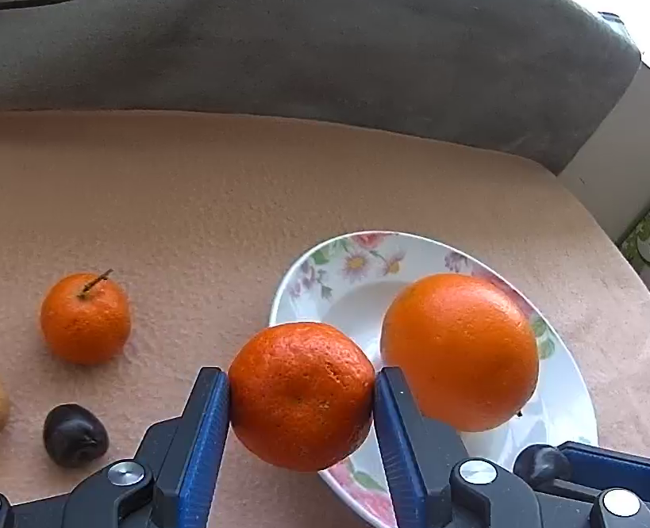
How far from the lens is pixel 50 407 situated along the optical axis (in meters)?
0.162

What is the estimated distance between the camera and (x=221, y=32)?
0.256 metres

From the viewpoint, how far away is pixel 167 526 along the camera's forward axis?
6.9 cm

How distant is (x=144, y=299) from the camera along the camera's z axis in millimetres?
212

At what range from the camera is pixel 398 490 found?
0.282 ft

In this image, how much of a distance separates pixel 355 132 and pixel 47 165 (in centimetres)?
22.9

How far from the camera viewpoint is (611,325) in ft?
1.143

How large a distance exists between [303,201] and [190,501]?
0.245m

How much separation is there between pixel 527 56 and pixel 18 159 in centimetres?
39.7

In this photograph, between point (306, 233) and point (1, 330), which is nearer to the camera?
point (1, 330)

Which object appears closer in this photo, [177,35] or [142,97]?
[177,35]

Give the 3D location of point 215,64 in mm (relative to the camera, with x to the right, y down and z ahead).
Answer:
(-65, -121, 273)

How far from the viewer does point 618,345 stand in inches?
13.08

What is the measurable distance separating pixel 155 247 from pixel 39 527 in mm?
185

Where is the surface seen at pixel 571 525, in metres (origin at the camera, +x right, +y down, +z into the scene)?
(0.042, 0.044, 0.066)

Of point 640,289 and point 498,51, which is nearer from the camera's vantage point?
point 498,51

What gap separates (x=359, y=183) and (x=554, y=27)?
0.757 feet

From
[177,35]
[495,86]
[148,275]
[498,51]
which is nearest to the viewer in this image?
[148,275]

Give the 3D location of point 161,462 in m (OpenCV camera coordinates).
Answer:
(-0.030, 0.037, 0.082)

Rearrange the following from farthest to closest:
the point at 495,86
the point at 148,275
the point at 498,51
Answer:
the point at 495,86, the point at 498,51, the point at 148,275

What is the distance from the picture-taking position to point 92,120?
0.887 ft

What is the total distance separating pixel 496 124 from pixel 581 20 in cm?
13.5

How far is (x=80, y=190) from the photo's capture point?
238 millimetres
